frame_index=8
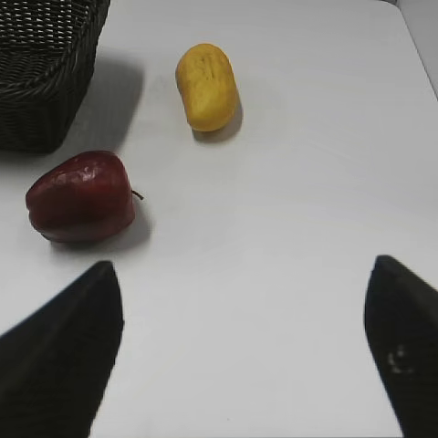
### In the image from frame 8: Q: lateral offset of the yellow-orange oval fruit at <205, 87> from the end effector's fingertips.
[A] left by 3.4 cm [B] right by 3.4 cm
A

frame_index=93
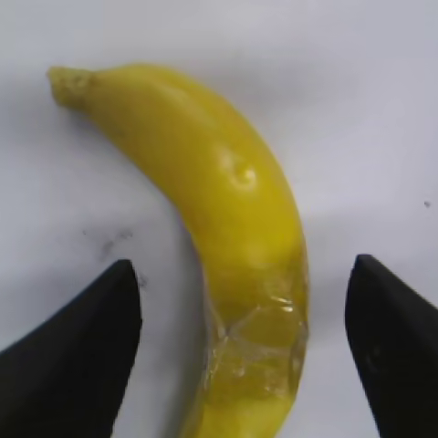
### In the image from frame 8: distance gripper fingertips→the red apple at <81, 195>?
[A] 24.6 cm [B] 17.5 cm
A

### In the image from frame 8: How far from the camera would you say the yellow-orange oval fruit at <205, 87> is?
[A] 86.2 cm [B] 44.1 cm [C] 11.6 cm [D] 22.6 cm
B

